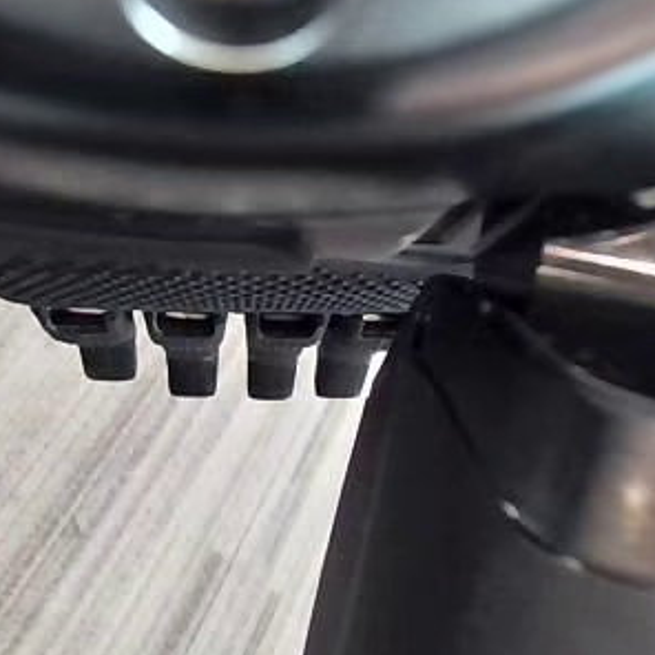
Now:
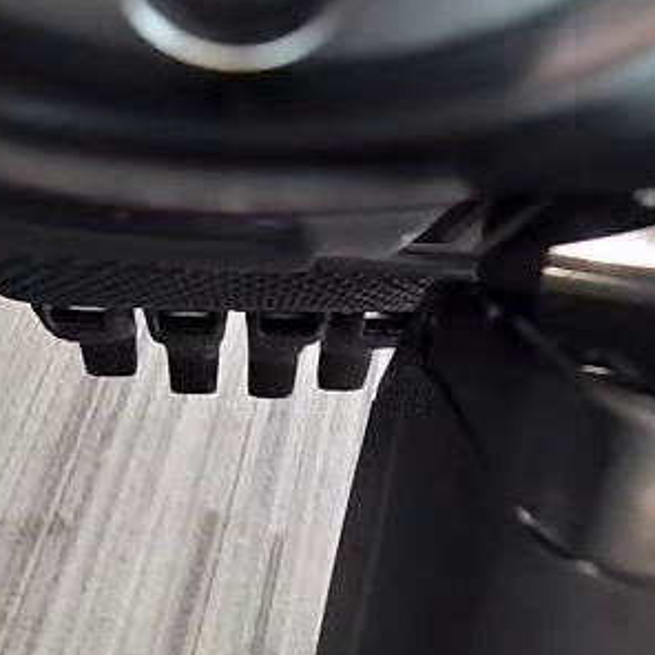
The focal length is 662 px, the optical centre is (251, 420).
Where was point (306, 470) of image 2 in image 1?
[317, 536]
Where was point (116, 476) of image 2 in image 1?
[137, 497]
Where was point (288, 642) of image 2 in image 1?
out of view
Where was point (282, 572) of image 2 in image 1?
[271, 630]
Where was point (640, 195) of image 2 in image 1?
on the gripper
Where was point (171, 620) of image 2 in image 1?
[154, 650]
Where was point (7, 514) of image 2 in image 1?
[28, 506]
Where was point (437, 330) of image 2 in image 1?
on the gripper
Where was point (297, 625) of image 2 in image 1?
out of view
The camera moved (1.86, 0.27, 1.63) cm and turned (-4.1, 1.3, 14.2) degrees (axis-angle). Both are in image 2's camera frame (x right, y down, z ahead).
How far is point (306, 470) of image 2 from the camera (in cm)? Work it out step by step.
In image 1: (317, 536)
Lens distortion: small
With the camera's turn undone = (317, 536) rotated by (4.1, -1.3, -14.2) degrees = (322, 470)
Parallax in x = 322 − 306 = 16 px
Pixels from centre = 322 − 251 = 71 px
Depth = (focal length × move right − pixels from centre × move ahead) / parallax = (662 × 1.86 − 71 × 1.63) / 16 = (1231.32 − 115.73) / 16 = 1115.59 / 16 = 69.7 cm
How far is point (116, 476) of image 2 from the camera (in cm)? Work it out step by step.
In image 1: (137, 497)
Lens distortion: small
With the camera's turn undone = (137, 497) rotated by (4.1, -1.3, -14.2) degrees = (139, 477)
Parallax in x = 139 − 116 = 23 px
Pixels from centre = 139 − 251 = -112 px
Depth = (focal length × move right − pixels from centre × move ahead) / parallax = (662 × 1.86 − (-112) × 1.63) / 23 = (1231.32 − (-182.56)) / 23 = 1413.88 / 23 = 61.5 cm
